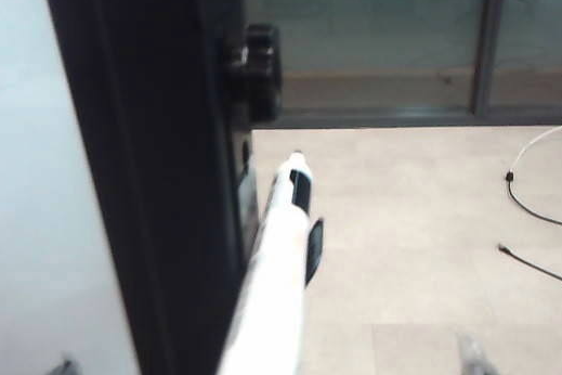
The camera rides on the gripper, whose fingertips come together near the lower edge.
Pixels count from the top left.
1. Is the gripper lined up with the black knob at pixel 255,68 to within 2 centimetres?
no
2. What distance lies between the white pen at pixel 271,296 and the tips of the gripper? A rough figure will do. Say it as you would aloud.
two centimetres
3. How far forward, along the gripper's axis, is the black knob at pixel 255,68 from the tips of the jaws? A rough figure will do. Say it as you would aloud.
four centimetres
